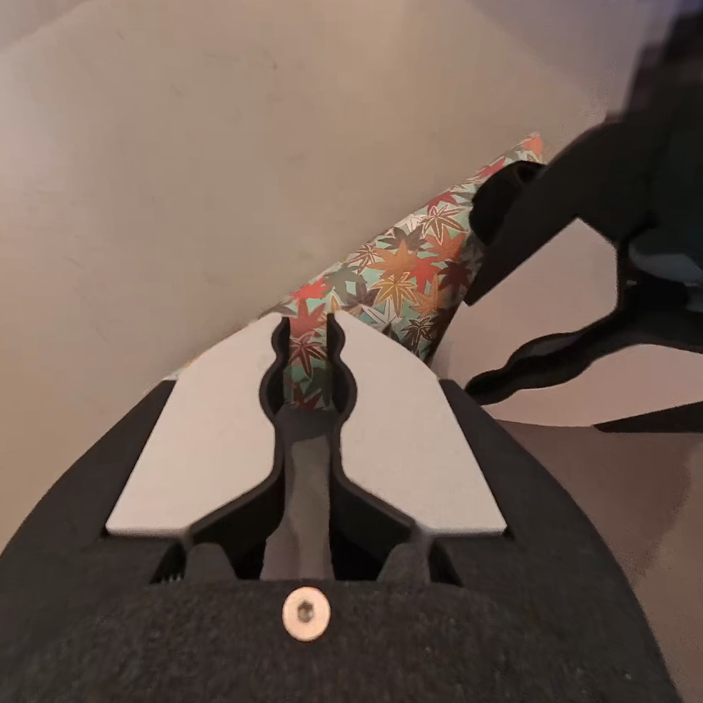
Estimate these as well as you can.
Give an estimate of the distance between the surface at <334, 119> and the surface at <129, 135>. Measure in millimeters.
113 mm
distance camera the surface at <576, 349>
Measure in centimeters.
13.4 cm
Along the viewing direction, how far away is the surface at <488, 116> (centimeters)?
21.9 cm
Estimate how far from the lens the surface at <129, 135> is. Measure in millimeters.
197 mm
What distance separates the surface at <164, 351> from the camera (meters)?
0.173 m
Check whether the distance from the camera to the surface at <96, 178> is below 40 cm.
yes
